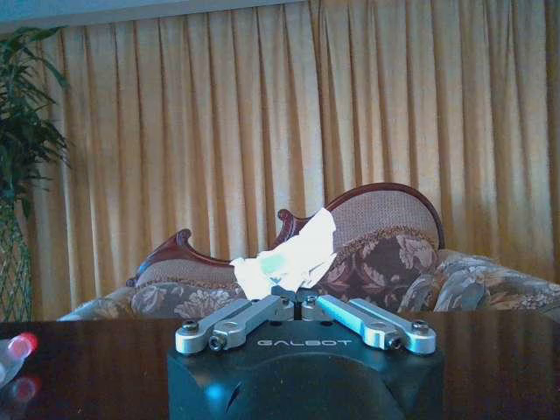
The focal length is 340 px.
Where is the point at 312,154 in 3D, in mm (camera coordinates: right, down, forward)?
(244, -382, 2299)

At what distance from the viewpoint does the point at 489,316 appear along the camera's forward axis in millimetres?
591

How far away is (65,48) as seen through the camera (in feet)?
8.031

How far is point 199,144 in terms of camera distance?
2.387 metres

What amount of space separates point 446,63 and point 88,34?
2498 mm

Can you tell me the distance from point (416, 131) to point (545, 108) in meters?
0.811

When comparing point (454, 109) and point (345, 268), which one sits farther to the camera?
point (454, 109)

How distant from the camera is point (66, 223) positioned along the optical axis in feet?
8.093

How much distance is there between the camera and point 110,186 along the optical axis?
8.036 ft

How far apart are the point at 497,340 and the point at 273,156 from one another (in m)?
1.970

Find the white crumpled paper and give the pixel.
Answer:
(292, 257)

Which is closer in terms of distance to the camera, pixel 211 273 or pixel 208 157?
pixel 211 273

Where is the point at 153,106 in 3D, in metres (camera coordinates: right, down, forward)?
(-0.866, -0.742, 2.409)

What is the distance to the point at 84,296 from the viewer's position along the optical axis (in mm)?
2463

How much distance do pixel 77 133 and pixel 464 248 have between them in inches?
110.59

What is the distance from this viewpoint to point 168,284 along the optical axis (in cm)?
165.0

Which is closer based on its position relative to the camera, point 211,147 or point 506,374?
point 506,374

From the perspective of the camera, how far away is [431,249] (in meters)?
1.521
